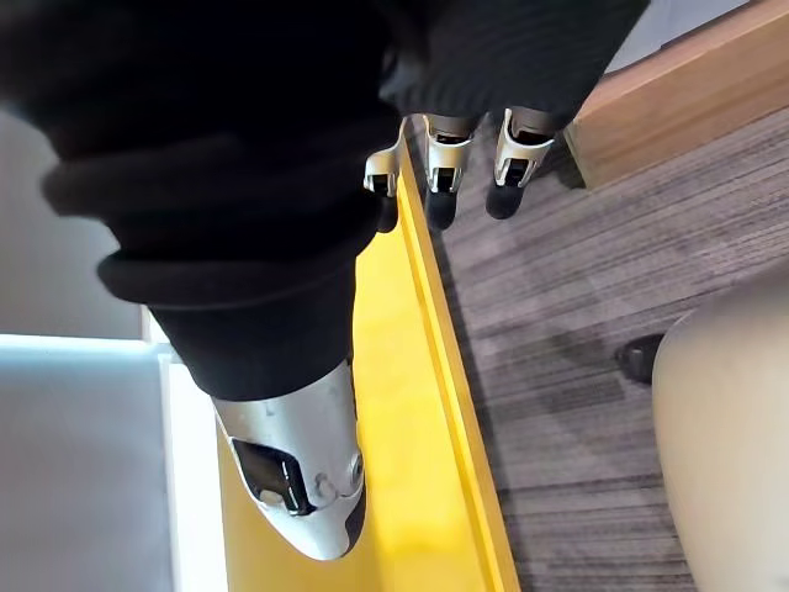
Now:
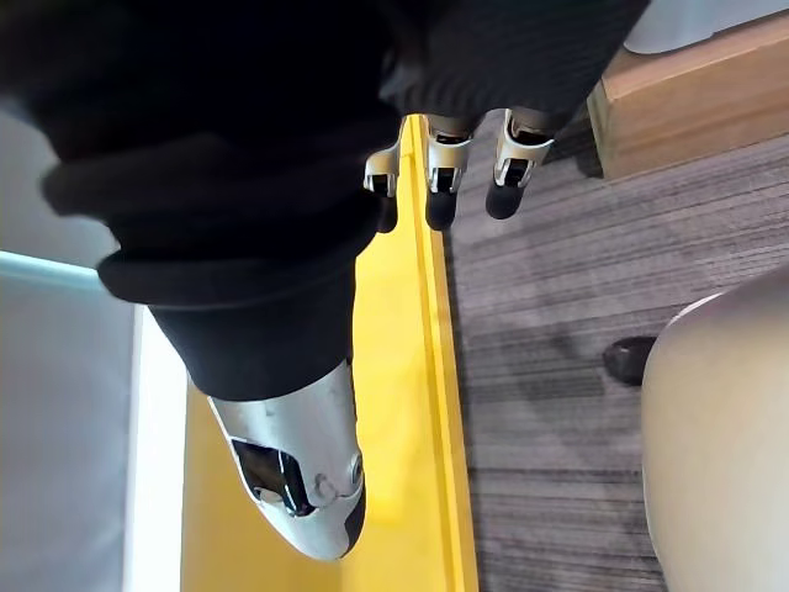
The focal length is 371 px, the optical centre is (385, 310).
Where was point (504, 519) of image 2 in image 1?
[546, 538]
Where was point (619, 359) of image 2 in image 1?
[633, 360]
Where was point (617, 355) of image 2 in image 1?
[630, 357]
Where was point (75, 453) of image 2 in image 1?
[117, 522]
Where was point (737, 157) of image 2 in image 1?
[713, 148]
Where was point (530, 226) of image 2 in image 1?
[523, 242]
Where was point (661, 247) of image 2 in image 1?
[654, 245]
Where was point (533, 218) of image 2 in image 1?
[525, 235]
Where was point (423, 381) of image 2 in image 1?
[440, 411]
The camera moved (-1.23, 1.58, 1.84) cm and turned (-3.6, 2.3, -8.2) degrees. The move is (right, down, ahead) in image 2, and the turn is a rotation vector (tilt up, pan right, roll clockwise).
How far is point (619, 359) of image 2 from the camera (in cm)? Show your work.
In image 1: (633, 360)
Lens distortion: small
Without the rotation = (633, 360) rotated by (3.6, -2.3, 8.2) degrees = (602, 368)
Parallax in x = 602 - 619 = -17 px
Pixels from centre = 602 - 385 = 217 px
Depth = (focal length · move right - pixels from centre · move ahead) / parallax = (371 · (-1.23) - 217 · 1.84) / (-17) = (-456.33 - 399.28) / (-17) = -855.61 / (-17) = 50.3 cm
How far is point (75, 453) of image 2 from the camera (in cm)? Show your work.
In image 1: (117, 522)
Lens distortion: small
Without the rotation = (117, 522) rotated by (3.6, -2.3, 8.2) degrees = (76, 457)
Parallax in y = 457 - 453 = 4 px, too small to triangulate
Estimated depth ≈ 70.5 cm
